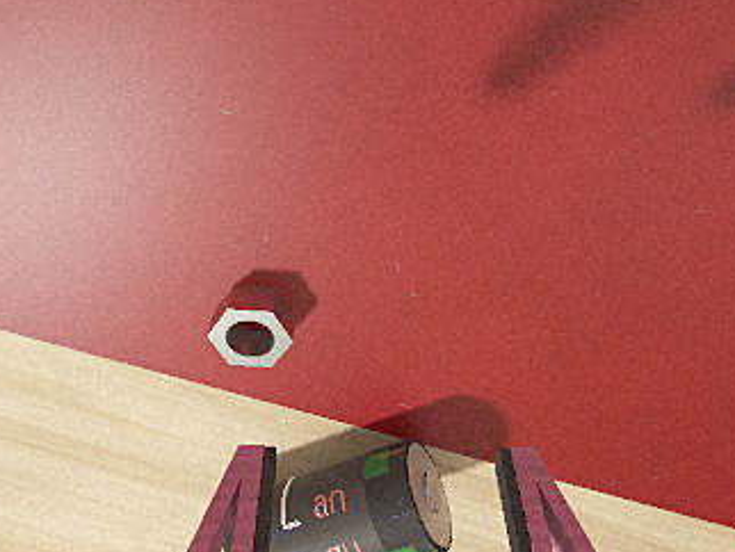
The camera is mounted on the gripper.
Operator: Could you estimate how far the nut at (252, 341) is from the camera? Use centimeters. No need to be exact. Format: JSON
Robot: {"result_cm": 21}
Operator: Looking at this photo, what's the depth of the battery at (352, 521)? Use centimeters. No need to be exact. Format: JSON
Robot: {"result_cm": 22}
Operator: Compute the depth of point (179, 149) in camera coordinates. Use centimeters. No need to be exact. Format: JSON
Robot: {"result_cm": 18}
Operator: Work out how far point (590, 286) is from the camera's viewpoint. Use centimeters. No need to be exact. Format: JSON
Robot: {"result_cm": 20}
